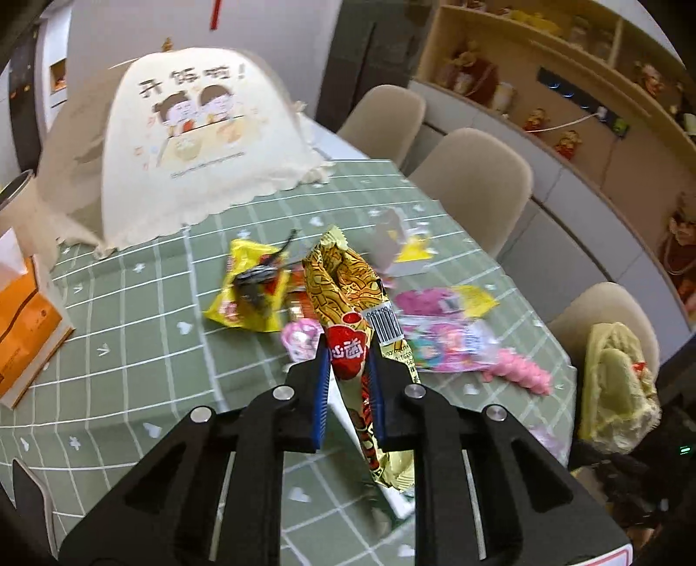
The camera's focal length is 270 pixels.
Operator: Who is nearer to the camera, the cream food cover at (192, 144) or the spot at pixel (352, 386)?
Robot: The spot at pixel (352, 386) is closer to the camera.
Operator: Guess how far the green checked table at (131, 348) is from the lens. Answer in cm.
Robot: Somewhere near 18.7 centimeters.
Operator: Report the depth value at the spot at pixel (393, 325). Answer in cm.
Robot: Looks like 13.1 centimeters.
